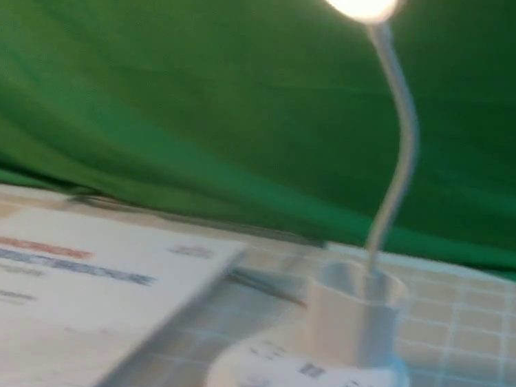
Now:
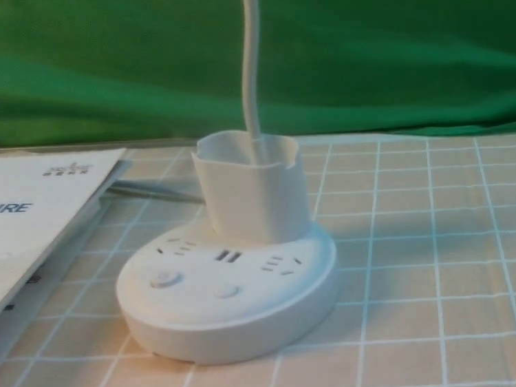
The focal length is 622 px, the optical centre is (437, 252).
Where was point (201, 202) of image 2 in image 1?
[296, 304]
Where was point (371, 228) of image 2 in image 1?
[442, 364]
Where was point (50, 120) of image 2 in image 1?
[182, 194]
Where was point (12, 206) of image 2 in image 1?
[137, 277]
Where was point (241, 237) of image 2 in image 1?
[328, 354]
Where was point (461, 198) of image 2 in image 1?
out of view
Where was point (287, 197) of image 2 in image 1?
[377, 329]
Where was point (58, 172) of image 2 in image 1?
[185, 252]
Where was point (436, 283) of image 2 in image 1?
out of view
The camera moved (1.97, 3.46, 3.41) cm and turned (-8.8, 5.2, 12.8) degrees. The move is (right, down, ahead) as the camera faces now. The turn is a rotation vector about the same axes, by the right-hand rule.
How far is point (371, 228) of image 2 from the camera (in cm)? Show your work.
Same point in image 1: (442, 364)
Lens distortion: small
Corrected for the turn = (442, 364) rotated by (8.8, -5.2, -12.8) degrees = (400, 271)
Shift in y = 271 - 228 = 43 px
Pixels from centre = 271 - 252 = 19 px
Depth = (focal length * move down - pixels from centre * move ahead) / shift = (622 * 3.46 - 19 * 3.41) / 43 = (2152.12 - 64.79) / 43 = 2087.33 / 43 = 48.5 cm
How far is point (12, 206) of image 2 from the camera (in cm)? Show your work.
Same point in image 1: (137, 277)
Lens distortion: small
Corrected for the turn = (137, 277) rotated by (8.8, -5.2, -12.8) degrees = (68, 257)
Shift in x = 68 - 12 = 56 px
Pixels from centre = 68 - 437 = -369 px
Depth = (focal length * move right - pixels from centre * move ahead) / shift = (622 * 1.97 - (-369) * 3.41) / 56 = (1225.34 - (-1258.29)) / 56 = 2483.63 / 56 = 44.4 cm
